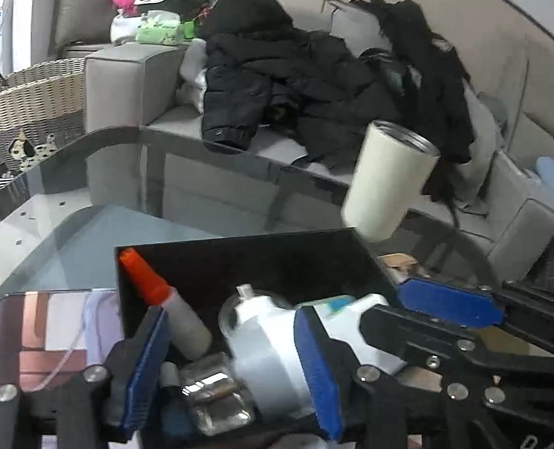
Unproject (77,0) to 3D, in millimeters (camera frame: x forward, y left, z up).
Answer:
(801, 733, 902)

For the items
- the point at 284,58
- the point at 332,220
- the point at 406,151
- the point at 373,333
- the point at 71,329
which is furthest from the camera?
the point at 284,58

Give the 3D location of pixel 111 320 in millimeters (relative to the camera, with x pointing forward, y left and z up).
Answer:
(196, 118, -70)

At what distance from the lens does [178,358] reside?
18.4cm

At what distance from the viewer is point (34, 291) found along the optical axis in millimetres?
188

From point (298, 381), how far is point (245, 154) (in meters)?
0.392

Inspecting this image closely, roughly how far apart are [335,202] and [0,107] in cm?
100.2

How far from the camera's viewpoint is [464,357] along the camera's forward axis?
0.083 m

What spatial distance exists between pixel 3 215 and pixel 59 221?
0.245ft

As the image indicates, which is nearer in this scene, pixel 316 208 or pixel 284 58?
pixel 316 208

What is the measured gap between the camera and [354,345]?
150 mm

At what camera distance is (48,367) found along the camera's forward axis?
0.492ft

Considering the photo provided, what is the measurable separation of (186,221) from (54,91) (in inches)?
31.18

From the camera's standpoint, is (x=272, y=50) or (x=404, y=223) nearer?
(x=404, y=223)

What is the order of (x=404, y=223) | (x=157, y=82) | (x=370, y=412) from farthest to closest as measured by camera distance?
(x=157, y=82)
(x=404, y=223)
(x=370, y=412)

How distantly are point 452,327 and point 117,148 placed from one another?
1.527ft

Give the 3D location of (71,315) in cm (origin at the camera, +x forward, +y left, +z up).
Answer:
(18.8, 14.9, -6.7)

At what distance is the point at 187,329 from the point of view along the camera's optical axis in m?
0.179

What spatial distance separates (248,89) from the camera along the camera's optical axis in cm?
73.5

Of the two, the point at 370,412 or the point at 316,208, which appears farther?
the point at 316,208

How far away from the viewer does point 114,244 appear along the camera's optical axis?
264mm

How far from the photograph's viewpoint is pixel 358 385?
7.4 centimetres

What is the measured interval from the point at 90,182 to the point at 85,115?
19.82 inches
